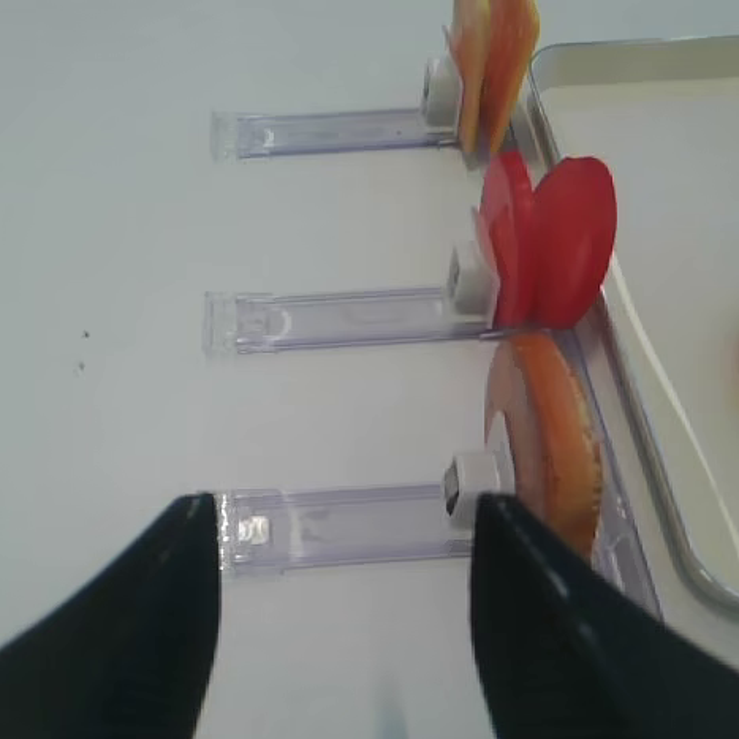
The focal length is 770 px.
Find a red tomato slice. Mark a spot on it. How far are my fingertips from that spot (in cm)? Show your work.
Where the fingertips would meet: pixel (347, 524), depth ≈ 12.1 cm
Red tomato slice: pixel (576, 197), depth ≈ 34.3 cm
Forward = object depth - fingertip depth = 34.3 - 12.1 = 22.2 cm
Right of the fingertips ≈ 10.3 cm
Down from the fingertips ≈ -9.3 cm
Distance = √(forward² + right² + down²) = √(22.2² + 10.3² + (-9.3)²) = 26.2 cm
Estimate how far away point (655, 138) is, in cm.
47.6
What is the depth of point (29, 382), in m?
0.381
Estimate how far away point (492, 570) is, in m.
0.105
